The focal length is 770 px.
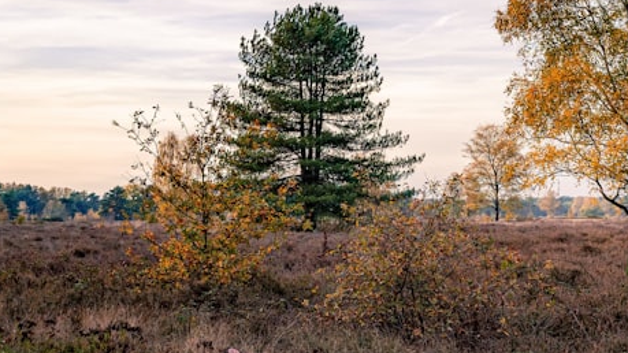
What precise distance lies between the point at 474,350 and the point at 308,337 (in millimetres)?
2793

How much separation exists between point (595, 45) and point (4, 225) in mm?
41916

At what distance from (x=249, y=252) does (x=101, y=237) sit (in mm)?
18563

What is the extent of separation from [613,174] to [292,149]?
735 inches

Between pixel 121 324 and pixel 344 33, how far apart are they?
26.4 meters

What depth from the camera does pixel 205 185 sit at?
17.2 meters

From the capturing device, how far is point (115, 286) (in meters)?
18.8

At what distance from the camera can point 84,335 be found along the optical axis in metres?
13.8

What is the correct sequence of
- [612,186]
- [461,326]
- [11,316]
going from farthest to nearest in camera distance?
[612,186], [11,316], [461,326]

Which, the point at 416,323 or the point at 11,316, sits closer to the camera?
the point at 416,323

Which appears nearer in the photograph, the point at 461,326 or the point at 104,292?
the point at 461,326

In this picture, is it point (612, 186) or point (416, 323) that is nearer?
point (416, 323)

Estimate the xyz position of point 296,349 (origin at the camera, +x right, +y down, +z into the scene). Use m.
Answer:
(-0.28, 2.77, 12.53)

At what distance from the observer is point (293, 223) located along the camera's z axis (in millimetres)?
18264

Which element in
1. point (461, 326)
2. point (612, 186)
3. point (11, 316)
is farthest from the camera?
point (612, 186)

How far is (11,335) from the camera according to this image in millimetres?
14727

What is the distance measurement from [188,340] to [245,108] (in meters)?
25.5

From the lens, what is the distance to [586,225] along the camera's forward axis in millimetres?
38292

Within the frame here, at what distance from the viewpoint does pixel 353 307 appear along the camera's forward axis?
46.9 feet

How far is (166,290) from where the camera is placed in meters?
17.5

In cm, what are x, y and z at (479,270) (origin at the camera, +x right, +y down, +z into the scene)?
(311, 176, 1458)

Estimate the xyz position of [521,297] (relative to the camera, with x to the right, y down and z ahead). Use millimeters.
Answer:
(4143, 2406, 15466)

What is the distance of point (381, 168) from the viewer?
124 feet
